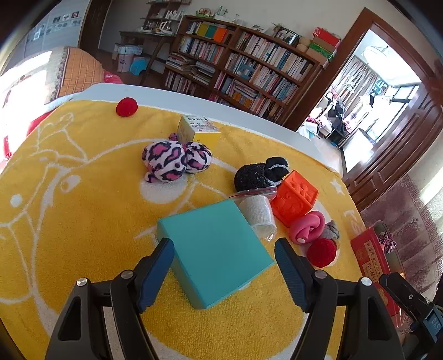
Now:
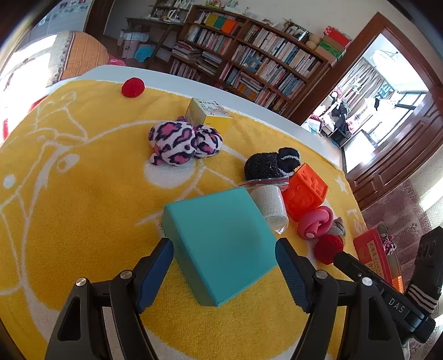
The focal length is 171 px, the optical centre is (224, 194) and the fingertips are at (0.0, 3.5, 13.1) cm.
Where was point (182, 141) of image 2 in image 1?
[172, 159]
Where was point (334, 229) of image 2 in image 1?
[326, 232]
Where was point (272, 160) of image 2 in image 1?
[259, 171]
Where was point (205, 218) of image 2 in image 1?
[194, 230]
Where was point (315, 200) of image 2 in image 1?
[304, 206]
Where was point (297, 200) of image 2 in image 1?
[287, 207]
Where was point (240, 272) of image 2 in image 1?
[227, 278]
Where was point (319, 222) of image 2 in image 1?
[310, 227]
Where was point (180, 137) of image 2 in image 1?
[170, 156]
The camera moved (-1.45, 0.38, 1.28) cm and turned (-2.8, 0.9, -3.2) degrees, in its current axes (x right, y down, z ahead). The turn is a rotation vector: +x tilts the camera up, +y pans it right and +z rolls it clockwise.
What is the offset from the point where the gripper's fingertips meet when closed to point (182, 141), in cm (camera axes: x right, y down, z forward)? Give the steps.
Match in image 1: (172, 159)
Lens distortion: small
Without the rotation = (172, 159) rotated by (2.8, -0.9, 3.2) degrees = (171, 147)
Shift in x = 171 − 182 = -11 px
Pixels from centre = 171 − 224 = -53 px
Depth = (focal length × move right − pixels from centre × move ahead) / shift = (171 × (-1.45) − (-53) × 1.28) / (-11) = (-247.95 − (-67.84)) / (-11) = -180.11 / (-11) = 16.4 cm
Right of the camera ≈ -4.2 cm
Down from the camera ≈ -5.5 cm
Offset = (right, down, depth) − fingertips = (-4.2, -5.5, 16.4) − (0.0, 3.5, 13.1) = (-4.2, -9.0, 3.3) cm
Between the fingers? no
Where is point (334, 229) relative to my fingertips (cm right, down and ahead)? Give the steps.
Match in image 1: (326, 232)
Lens distortion: too large to triangulate
Estimated depth ≈ 21.0 cm
Right of the camera ≈ 16.2 cm
Down from the camera ≈ 5.1 cm
Offset = (right, down, depth) − fingertips = (16.2, 5.1, 21.0) − (0.0, 3.5, 13.1) = (16.2, 1.6, 7.9) cm
Between the fingers? no
